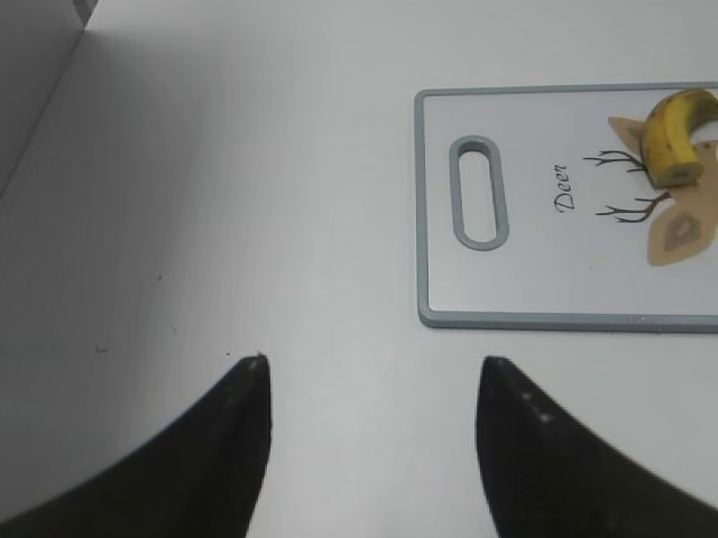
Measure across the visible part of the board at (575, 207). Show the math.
Real size ≈ 18.5 cm
Opposite edges: (416, 207), (670, 207)
Apparent size = 670 − 416 = 254 px
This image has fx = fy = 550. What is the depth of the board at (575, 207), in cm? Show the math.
Distance from the camera = focal length × real size / apparent size = 550 × 18.5 / 254 = 40.1 cm
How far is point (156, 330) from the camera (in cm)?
39.4
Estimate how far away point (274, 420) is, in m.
0.353
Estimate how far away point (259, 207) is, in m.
0.443
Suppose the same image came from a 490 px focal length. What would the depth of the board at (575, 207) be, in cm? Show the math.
Distance from the camera = focal length × real size / apparent size = 490 × 18.5 / 254 = 35.7 cm
